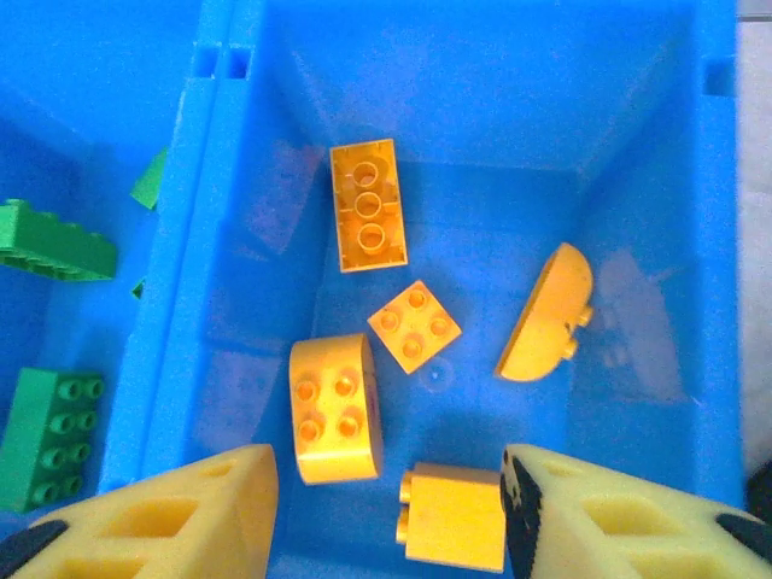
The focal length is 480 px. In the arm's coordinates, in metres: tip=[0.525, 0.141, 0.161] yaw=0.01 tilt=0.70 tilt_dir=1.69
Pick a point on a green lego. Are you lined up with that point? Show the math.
Green lego: at (52, 421)
Where the gripper would land if it went straight down: (413, 432)
Gap right in the image ≈ -0.168 m
Gap up in the image ≈ 0.007 m
Image right, in the arm's axes = (cos(yaw), sin(yaw)) = (cos(0.01), sin(0.01)) = (1.000, 0.010)
Image up, in the arm's axes = (-sin(yaw), cos(yaw)) = (-0.010, 1.000)
Move = gap right × image right + gap up × image up = -0.168 × (1.000, 0.010) + 0.007 × (-0.010, 1.000) = (-0.168, 0.005) m
Target = tip + move = (0.525, 0.141) + (-0.168, 0.005) = (0.357, 0.146) m
Distance to move = √((-0.168)² + 0.005²) = 0.168 m
Lined up (within 0.02 m)? 0.168 ≥ 0.02, so no
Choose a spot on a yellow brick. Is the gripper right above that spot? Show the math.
Yellow brick: at (451, 519)
Where the gripper would land if it went straight down: (413, 432)
Gap right in the image ≈ 0.016 m
Gap up in the image ≈ -0.031 m
Image right, in the arm's axes = (cos(yaw), sin(yaw)) = (cos(0.01), sin(0.01)) = (1.000, 0.010)
Image up, in the arm's axes = (-sin(yaw), cos(yaw)) = (-0.010, 1.000)
Move = gap right × image right + gap up × image up = 0.016 × (1.000, 0.010) + (-0.031) × (-0.010, 1.000) = (0.016, -0.031) m
Target = tip + move = (0.525, 0.141) + (0.016, -0.031) = (0.541, 0.110) m
Distance to move = √(0.016² + (-0.031)²) = 0.035 m
Lined up (within 0.02 m)? 0.035 ≥ 0.02, so no
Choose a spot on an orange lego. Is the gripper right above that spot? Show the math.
Orange lego: at (414, 325)
Where the gripper would land if it went straight down: (413, 432)
Gap right in the image ≈ 0.002 m
Gap up in the image ≈ 0.049 m
Image right, in the arm's axes = (cos(yaw), sin(yaw)) = (cos(0.01), sin(0.01)) = (1.000, 0.010)
Image up, in the arm's axes = (-sin(yaw), cos(yaw)) = (-0.010, 1.000)
Move = gap right × image right + gap up × image up = 0.002 × (1.000, 0.010) + 0.049 × (-0.010, 1.000) = (0.002, 0.049) m
Target = tip + move = (0.525, 0.141) + (0.002, 0.049) = (0.527, 0.190) m
Distance to move = √(0.002² + 0.049²) = 0.049 m
Lined up (within 0.02 m)? 0.049 ≥ 0.02, so no
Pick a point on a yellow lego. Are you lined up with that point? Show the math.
Yellow lego: at (366, 186)
Where the gripper would land if it went straight down: (413, 432)
Gap right in the image ≈ -0.019 m
Gap up in the image ≈ 0.115 m
Image right, in the arm's axes = (cos(yaw), sin(yaw)) = (cos(0.01), sin(0.01)) = (1.000, 0.010)
Image up, in the arm's axes = (-sin(yaw), cos(yaw)) = (-0.010, 1.000)
Move = gap right × image right + gap up × image up = -0.019 × (1.000, 0.010) + 0.115 × (-0.010, 1.000) = (-0.020, 0.115) m
Target = tip + move = (0.525, 0.141) + (-0.020, 0.115) = (0.505, 0.256) m
Distance to move = √((-0.020)² + 0.115²) = 0.117 m
Lined up (within 0.02 m)? 0.117 ≥ 0.02, so no
